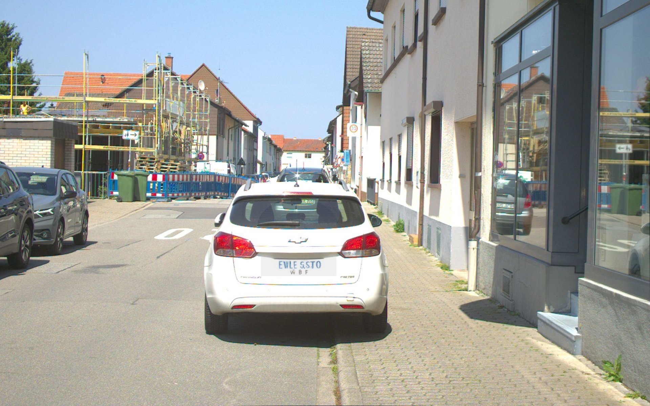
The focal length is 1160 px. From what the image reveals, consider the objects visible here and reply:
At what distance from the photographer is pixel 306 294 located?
34.1ft

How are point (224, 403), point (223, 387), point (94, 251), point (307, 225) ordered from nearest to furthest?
1. point (224, 403)
2. point (223, 387)
3. point (307, 225)
4. point (94, 251)

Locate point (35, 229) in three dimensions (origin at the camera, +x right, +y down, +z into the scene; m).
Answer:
(-4.39, 0.46, 17.72)

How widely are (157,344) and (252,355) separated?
917 mm

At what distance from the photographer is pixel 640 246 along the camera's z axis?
31.1 ft

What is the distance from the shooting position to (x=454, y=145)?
2015 centimetres

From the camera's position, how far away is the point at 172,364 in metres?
9.57

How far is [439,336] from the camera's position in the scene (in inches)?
449

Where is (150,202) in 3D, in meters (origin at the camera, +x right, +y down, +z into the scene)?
(-5.94, 0.13, 40.03)

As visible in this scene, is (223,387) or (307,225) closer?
(223,387)

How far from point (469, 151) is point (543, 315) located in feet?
25.0

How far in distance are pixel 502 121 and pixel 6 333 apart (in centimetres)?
703

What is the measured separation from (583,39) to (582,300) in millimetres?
2445

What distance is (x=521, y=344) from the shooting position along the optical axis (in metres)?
10.5

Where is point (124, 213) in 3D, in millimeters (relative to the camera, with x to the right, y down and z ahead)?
(-6103, 441, 35705)

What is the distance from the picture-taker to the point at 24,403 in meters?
7.83

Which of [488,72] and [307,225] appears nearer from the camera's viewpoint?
[307,225]

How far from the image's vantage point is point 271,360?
33.0 feet

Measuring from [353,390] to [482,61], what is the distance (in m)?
9.06

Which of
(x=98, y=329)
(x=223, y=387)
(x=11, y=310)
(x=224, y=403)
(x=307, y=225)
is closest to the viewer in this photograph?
(x=224, y=403)

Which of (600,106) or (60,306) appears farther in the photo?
(60,306)

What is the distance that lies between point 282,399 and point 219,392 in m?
0.53

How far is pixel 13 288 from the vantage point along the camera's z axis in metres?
15.1
